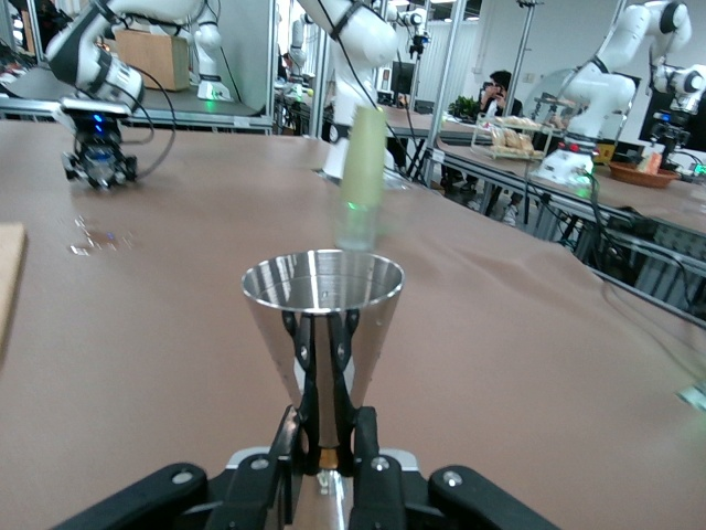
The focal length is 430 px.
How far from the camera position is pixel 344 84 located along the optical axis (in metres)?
1.089

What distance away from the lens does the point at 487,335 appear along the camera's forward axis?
546 millimetres

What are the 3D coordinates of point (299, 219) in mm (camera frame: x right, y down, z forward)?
(-115, -101, 862)

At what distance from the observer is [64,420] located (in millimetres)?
339

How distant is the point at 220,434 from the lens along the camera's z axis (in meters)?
0.347

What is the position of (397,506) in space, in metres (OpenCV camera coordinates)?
(0.009, 0.053, 0.095)

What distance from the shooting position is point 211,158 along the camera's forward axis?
1250 millimetres

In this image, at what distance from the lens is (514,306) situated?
2.075 feet

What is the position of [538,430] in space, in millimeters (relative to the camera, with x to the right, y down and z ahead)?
(172, 151, 400)

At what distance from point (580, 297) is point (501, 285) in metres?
0.129

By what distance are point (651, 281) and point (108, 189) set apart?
1.593 meters

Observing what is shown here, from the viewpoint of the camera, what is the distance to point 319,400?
125 mm

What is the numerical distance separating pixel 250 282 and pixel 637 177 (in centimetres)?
224.6

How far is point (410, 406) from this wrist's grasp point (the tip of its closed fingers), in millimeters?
260

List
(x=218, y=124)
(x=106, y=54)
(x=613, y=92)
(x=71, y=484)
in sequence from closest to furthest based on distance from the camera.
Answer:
(x=71, y=484) < (x=106, y=54) < (x=613, y=92) < (x=218, y=124)

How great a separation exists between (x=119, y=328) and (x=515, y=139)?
205.0cm

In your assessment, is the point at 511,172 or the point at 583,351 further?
the point at 511,172

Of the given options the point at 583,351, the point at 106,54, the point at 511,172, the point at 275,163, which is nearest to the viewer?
the point at 583,351

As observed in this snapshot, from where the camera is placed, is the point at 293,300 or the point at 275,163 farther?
the point at 275,163

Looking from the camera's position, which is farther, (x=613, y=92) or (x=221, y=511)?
(x=613, y=92)

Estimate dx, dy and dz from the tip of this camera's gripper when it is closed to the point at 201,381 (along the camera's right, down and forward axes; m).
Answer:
(-0.136, 0.043, 0.237)

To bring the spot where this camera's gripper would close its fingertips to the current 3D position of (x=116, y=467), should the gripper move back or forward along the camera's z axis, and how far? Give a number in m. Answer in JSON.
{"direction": "forward", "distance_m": 0.144}

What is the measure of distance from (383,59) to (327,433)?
1061 mm

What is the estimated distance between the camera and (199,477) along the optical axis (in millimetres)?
111

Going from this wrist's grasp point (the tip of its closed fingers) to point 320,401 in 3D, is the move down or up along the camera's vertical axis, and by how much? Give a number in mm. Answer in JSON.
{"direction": "up", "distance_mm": 24}

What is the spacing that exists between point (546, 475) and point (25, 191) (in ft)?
3.145

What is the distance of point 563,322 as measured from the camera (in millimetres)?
604
